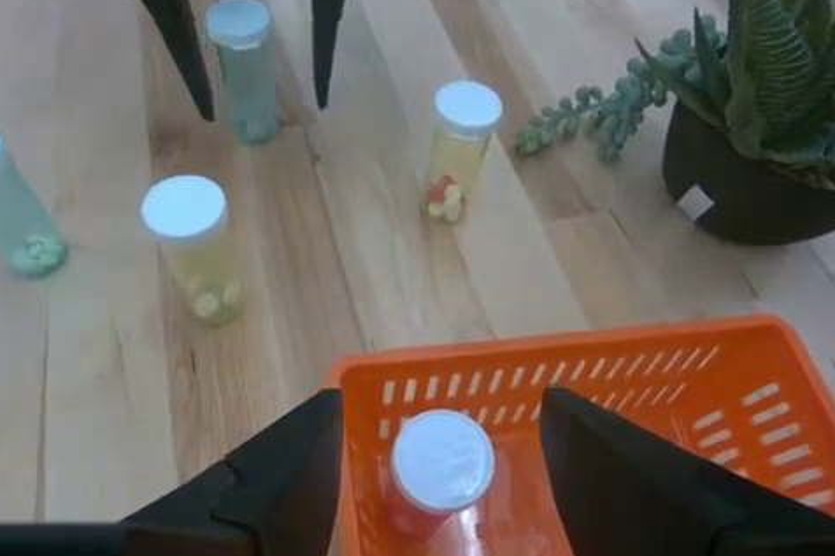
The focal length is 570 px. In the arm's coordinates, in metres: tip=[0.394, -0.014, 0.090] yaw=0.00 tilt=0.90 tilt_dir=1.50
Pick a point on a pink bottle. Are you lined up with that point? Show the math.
Pink bottle: at (444, 448)
Going straight down, the gripper lands at: (415, 468)
Gap right in the image: about 0.007 m
Gap up in the image: about 0.005 m
Image right, in the arm's axes = (cos(yaw), sin(yaw)) = (cos(0.00), sin(0.00)) = (1.000, 0.000)
Image up, in the arm's axes = (-sin(yaw), cos(yaw)) = (0.000, 1.000)
Move = gap right * image right + gap up * image up = 0.007 * (1.000, 0.000) + 0.005 * (0.000, 1.000) = (0.007, 0.005) m
New position = tip + move = (0.394, -0.014) + (0.007, 0.005) = (0.401, -0.009) m
Length of the move = sqrt(0.007^2 + 0.005^2) = 0.009 m
Lined up (within 0.02 m)? 0.009 < 0.02, so yes
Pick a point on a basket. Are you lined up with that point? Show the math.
Basket: at (713, 381)
Going straight down, the gripper lands at: (415, 468)
Gap right in the image: about 0.113 m
Gap up in the image: about 0.044 m
Image right, in the arm's axes = (cos(yaw), sin(yaw)) = (cos(0.00), sin(0.00)) = (1.000, 0.000)
Image up, in the arm's axes = (-sin(yaw), cos(yaw)) = (0.000, 1.000)
Move = gap right * image right + gap up * image up = 0.113 * (1.000, 0.000) + 0.044 * (0.000, 1.000) = (0.113, 0.044) m
New position = tip + move = (0.394, -0.014) + (0.113, 0.044) = (0.507, 0.030) m
Length of the move = sqrt(0.113^2 + 0.044^2) = 0.121 m
Lined up (within 0.02 m)? 0.121 >= 0.02, so no
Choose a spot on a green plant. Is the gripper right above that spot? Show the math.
Green plant: at (776, 79)
Going straight down, the gripper lands at: (415, 468)
Gap right in the image: about 0.129 m
Gap up in the image: about 0.136 m
Image right, in the arm's axes = (cos(yaw), sin(yaw)) = (cos(0.00), sin(0.00)) = (1.000, 0.000)
Image up, in the arm's axes = (-sin(yaw), cos(yaw)) = (0.000, 1.000)
Move = gap right * image right + gap up * image up = 0.129 * (1.000, 0.000) + 0.136 * (0.000, 1.000) = (0.129, 0.136) m
New position = tip + move = (0.394, -0.014) + (0.129, 0.136) = (0.523, 0.122) m
Length of the move = sqrt(0.129^2 + 0.136^2) = 0.187 m
Lined up (within 0.02 m)? 0.187 >= 0.02, so no
